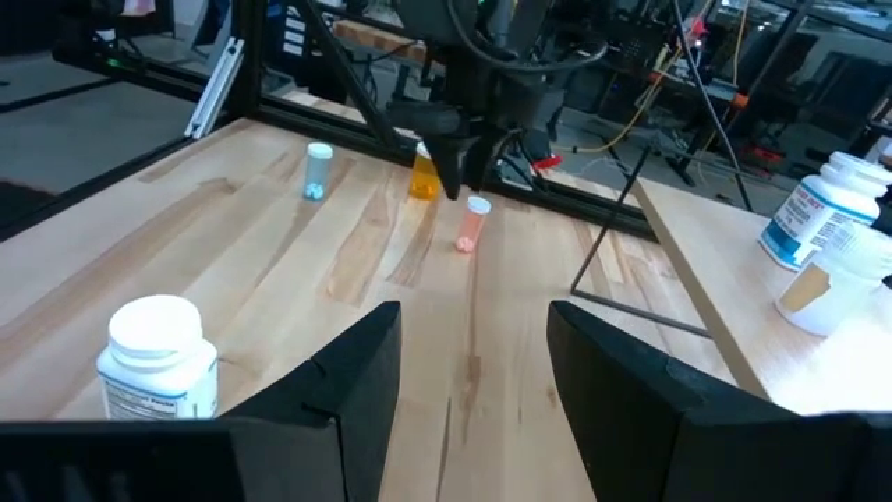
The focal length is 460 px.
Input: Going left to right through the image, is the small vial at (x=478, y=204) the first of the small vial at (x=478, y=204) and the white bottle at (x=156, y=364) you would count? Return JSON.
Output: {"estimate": "no"}
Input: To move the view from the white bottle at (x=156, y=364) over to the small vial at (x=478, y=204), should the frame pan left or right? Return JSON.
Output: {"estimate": "right"}
